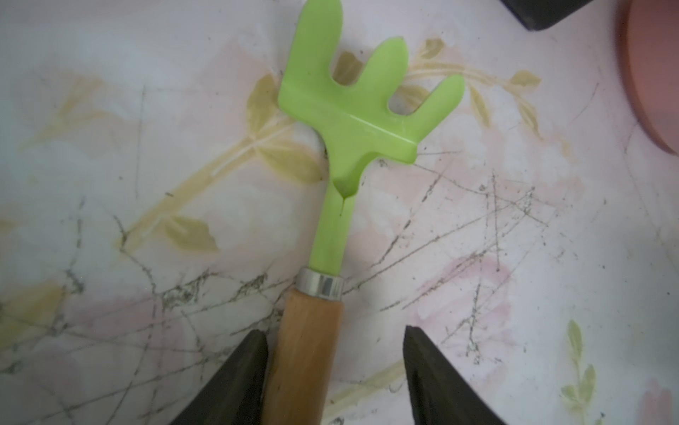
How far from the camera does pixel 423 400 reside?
3.09 inches

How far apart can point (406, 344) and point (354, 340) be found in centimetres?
2.7

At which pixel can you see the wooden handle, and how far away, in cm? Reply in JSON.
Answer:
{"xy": [308, 353], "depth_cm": 8.3}

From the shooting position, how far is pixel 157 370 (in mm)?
84

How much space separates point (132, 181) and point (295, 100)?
0.068 meters

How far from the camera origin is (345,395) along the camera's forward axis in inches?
4.21

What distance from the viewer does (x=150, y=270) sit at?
0.285ft

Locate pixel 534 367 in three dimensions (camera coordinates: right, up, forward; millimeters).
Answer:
(120, -90, 143)

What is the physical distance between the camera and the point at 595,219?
0.558ft

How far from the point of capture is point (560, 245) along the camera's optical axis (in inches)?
6.19

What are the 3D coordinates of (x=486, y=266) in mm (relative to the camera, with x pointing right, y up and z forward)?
(87, -32, 136)

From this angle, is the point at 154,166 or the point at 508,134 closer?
the point at 154,166

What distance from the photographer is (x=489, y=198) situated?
14.1 cm

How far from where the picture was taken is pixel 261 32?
0.347 feet

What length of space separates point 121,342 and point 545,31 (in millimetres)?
286

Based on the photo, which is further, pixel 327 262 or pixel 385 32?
pixel 385 32

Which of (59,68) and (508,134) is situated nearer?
(59,68)

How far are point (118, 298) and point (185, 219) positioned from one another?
3.3 centimetres
